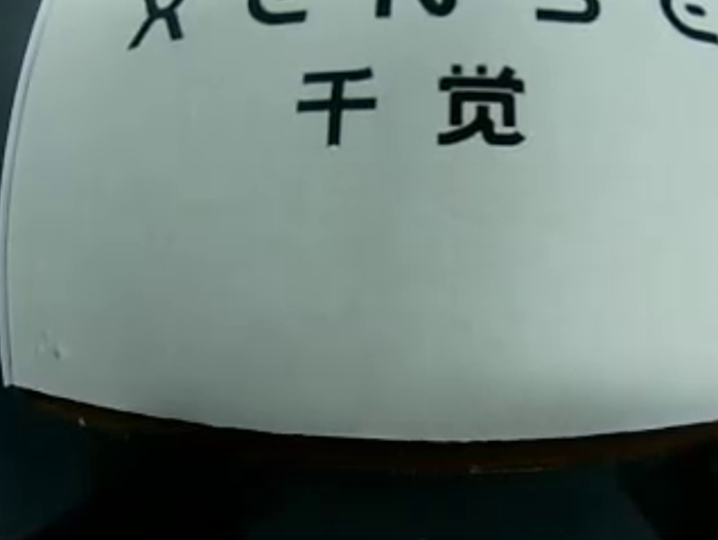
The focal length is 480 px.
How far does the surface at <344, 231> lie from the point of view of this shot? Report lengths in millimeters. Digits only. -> 79
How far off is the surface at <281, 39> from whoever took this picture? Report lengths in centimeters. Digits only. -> 8.1
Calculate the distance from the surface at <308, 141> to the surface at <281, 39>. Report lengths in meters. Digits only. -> 0.022
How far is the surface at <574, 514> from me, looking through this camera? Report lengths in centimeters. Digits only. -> 11.1
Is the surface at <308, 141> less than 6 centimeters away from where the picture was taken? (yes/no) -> No
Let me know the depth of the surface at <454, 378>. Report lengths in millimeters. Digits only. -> 76
